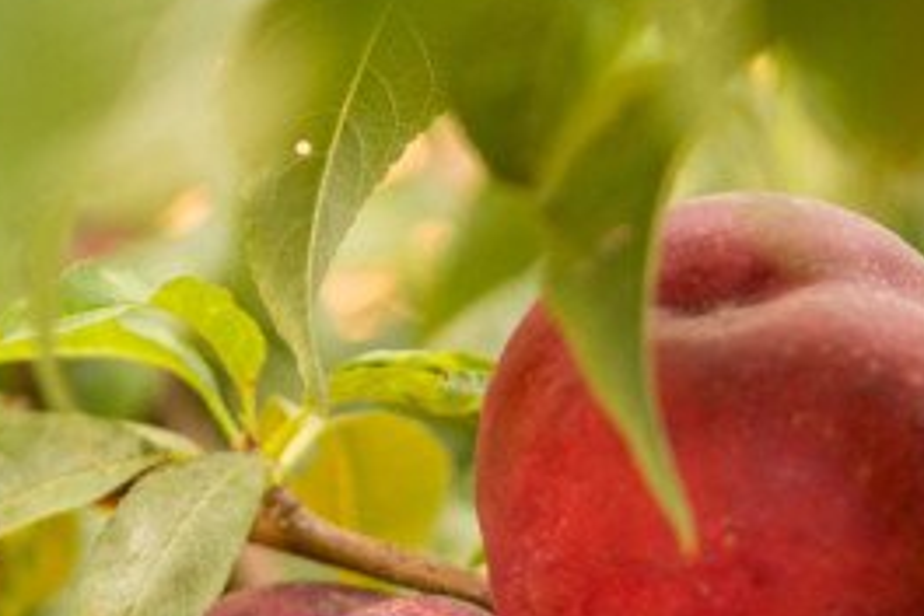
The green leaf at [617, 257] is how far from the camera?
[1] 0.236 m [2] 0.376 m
2
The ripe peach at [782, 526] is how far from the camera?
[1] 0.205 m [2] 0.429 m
2
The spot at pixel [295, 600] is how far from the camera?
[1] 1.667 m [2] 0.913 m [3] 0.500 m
3
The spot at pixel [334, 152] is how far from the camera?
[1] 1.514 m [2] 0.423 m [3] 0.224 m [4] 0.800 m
2
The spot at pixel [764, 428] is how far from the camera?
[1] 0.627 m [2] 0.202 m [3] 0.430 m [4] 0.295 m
3
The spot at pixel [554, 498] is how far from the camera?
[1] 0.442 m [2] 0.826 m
1
